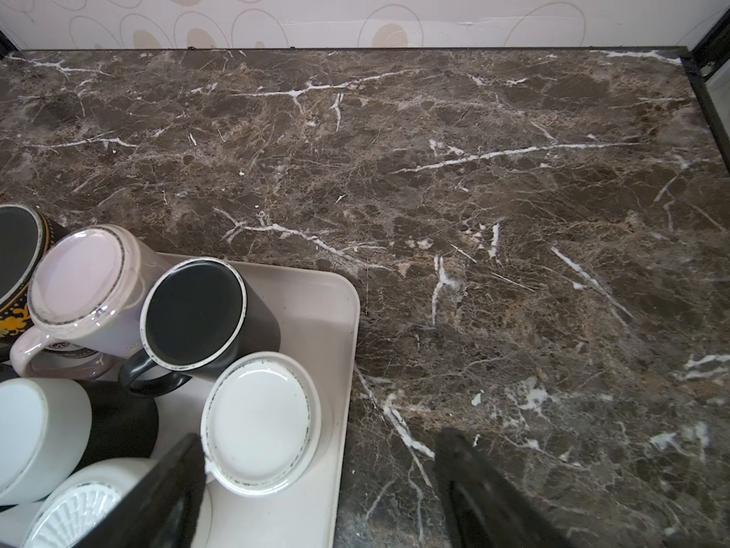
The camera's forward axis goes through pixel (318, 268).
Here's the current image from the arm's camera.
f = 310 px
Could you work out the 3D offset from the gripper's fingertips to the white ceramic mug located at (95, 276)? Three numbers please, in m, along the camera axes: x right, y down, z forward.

(-0.158, -0.047, 0.120)

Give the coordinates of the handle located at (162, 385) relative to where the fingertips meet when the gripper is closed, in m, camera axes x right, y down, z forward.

(-0.130, 0.038, 0.158)

